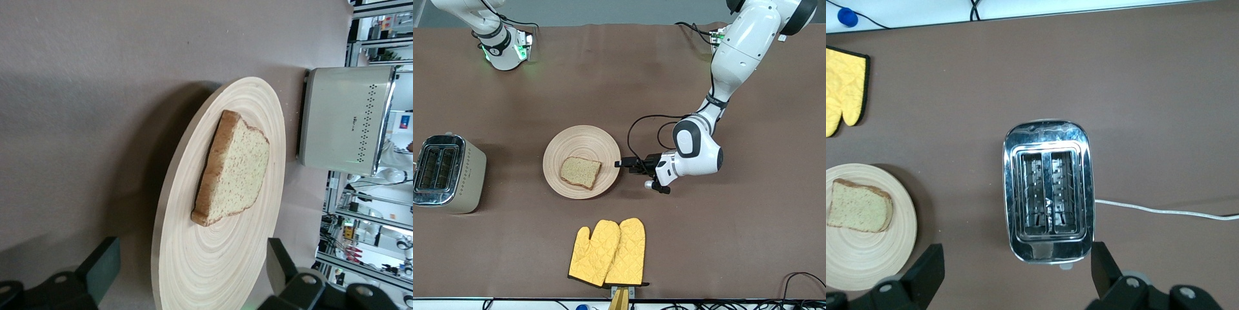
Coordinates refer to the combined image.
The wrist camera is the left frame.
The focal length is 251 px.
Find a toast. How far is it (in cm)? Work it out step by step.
Position in the image: (232, 171)
Edges: (219, 220), (248, 124)
Apparent size = sqrt((248 - 219)**2 + (220 - 124)**2) = 100 px
Actual size ~ 10.7 cm
Distance = focal length * actual size / apparent size = 251 * 10.7 / 100 = 26.9 cm
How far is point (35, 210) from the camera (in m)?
0.145
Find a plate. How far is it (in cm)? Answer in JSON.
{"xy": [213, 258], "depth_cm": 30.4}
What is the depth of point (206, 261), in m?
0.291
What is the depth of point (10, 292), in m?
0.097
